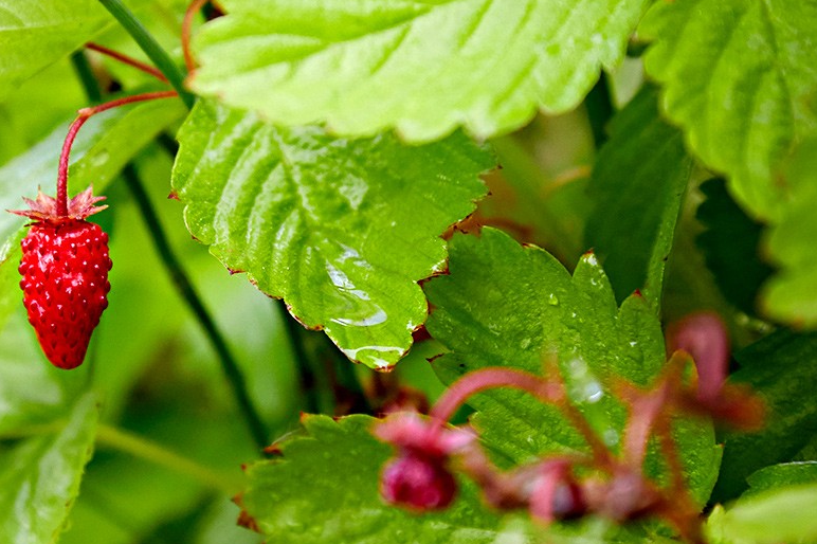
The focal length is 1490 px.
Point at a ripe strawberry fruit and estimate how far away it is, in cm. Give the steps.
Pixel: (65, 275)
Opposite edges: (65, 202), (65, 368)
Size in the image = 368 - 202 = 166 px
Physical size: about 1.3 cm
Depth = focal length * physical size / size in the image = 1490 * 1.3 / 166 = 11.7 cm
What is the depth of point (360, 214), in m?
0.123
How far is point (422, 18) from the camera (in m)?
0.113
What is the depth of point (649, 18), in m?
0.113
